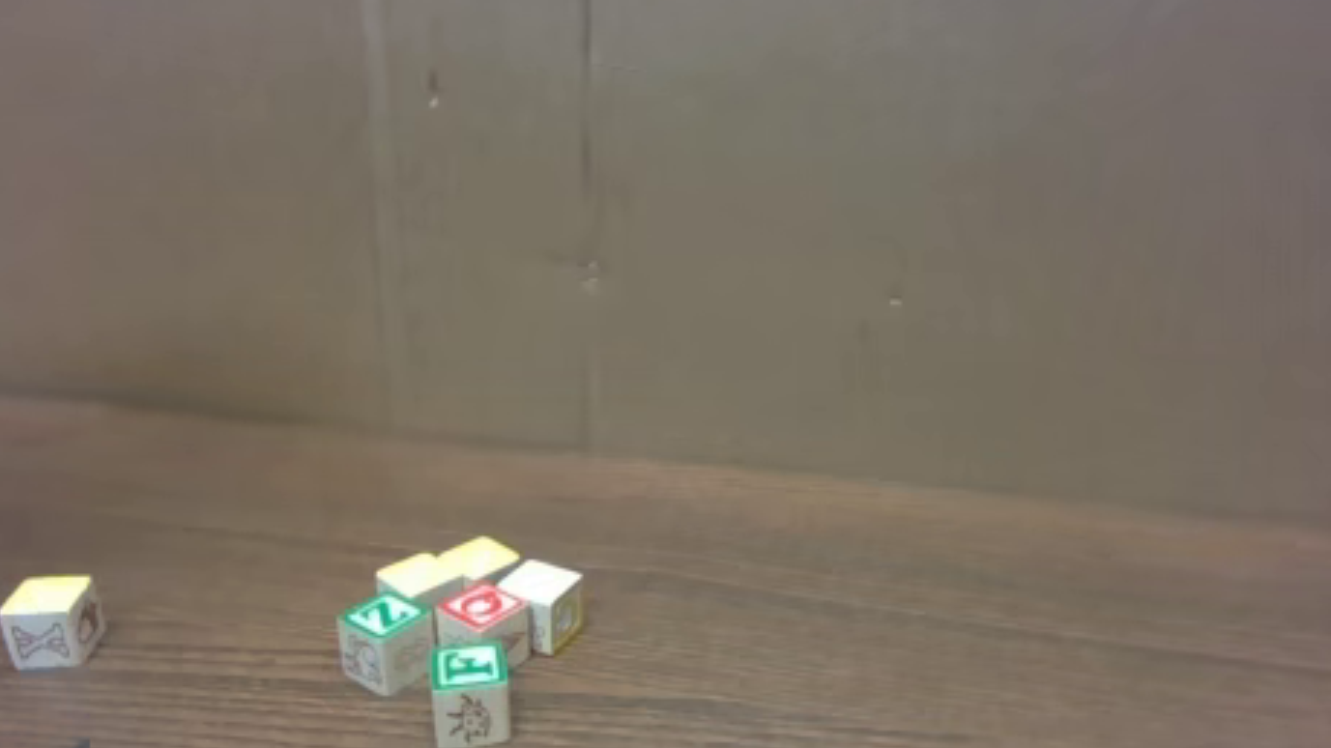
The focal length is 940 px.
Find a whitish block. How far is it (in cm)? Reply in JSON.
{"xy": [387, 627], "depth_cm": 40.5}
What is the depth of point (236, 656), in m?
0.43
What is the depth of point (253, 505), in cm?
57.4
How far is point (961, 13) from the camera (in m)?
0.50
